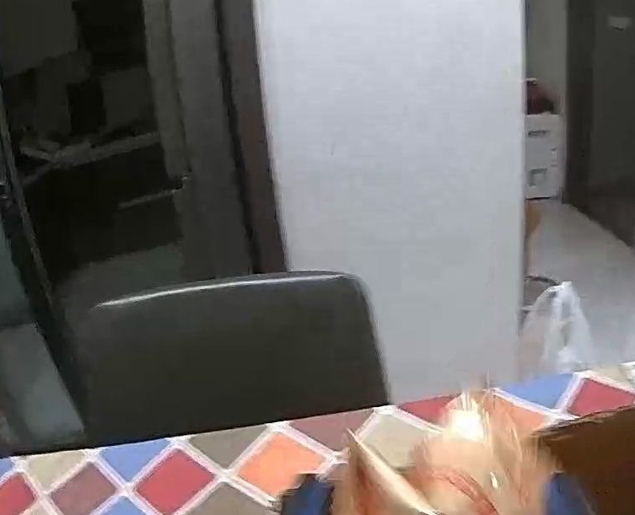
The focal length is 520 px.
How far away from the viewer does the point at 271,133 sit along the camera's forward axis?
1142 mm

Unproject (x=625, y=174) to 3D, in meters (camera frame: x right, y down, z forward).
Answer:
(1.647, -0.527, 2.480)

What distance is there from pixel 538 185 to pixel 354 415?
3.155m

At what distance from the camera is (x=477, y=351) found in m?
1.383

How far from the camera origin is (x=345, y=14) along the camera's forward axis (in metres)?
1.047

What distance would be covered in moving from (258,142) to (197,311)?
643 millimetres

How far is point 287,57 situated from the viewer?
1.080m

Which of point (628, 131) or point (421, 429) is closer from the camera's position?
point (421, 429)

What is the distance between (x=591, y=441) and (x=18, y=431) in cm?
188.2

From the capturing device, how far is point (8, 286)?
1370 mm

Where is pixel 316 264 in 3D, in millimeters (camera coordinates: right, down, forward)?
(-2, 16, 1265)

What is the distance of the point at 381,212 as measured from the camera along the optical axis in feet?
4.007

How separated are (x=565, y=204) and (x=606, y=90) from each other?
88.4 centimetres

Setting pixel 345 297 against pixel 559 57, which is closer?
pixel 345 297

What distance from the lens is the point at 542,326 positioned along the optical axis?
1388mm

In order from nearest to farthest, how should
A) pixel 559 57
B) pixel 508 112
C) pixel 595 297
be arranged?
pixel 508 112
pixel 595 297
pixel 559 57

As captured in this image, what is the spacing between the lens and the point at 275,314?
571 millimetres

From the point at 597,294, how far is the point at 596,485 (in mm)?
2043

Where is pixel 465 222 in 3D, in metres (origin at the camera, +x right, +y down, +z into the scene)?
(0.359, -0.092, 1.237)

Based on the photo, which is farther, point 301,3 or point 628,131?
point 628,131

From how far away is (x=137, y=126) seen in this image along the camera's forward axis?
305.8 centimetres

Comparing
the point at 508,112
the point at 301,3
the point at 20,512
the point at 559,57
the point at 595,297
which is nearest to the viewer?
the point at 20,512

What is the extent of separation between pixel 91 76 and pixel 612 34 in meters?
3.094
